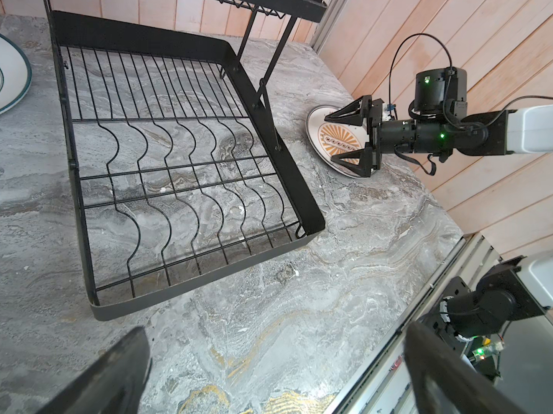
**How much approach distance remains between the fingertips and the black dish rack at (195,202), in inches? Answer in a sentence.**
The forward offset of the black dish rack at (195,202) from the gripper's fingertips along the gripper's axis is 10.7 inches.

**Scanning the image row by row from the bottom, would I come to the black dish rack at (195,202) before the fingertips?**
No.

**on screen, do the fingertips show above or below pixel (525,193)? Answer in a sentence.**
In the photo, the fingertips are below pixel (525,193).

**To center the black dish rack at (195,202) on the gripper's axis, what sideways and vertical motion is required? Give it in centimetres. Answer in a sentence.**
To center the black dish rack at (195,202) on the tool axis, the gripper moves 11.4 centimetres left and 9.6 centimetres down.

